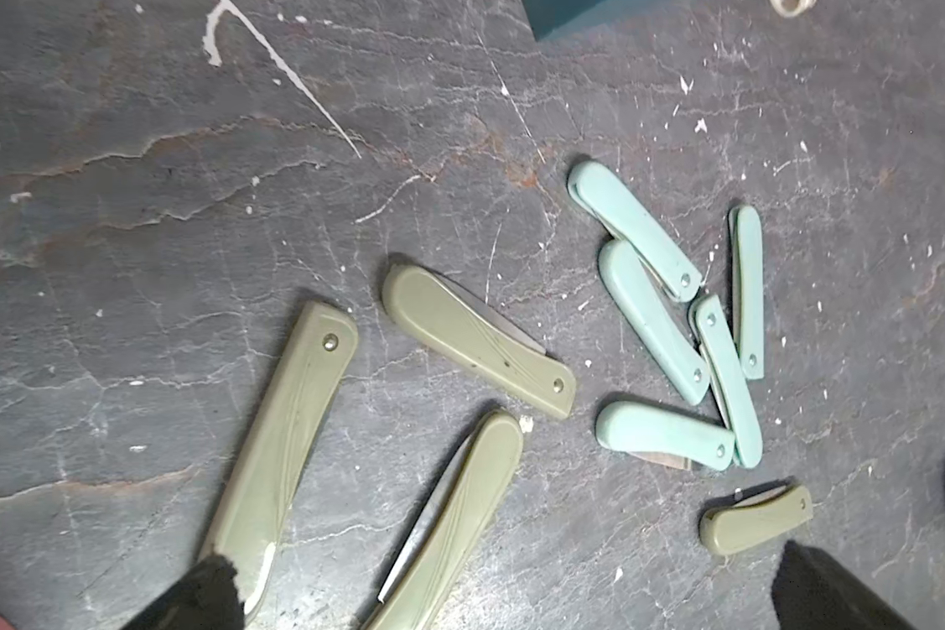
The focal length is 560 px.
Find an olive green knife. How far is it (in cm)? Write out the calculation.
Location: (456, 516)
Opposite edges: (411, 531), (465, 560)
Size in pixels = sqrt((465 - 411)^2 + (560 - 531)^2) = 61 px
Real size: about 2.4 cm
Distance from the camera = focal length * real size / size in pixels = 560 * 2.4 / 61 = 22.0 cm
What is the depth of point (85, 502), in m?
0.165
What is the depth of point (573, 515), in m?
0.262
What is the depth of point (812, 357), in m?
0.382
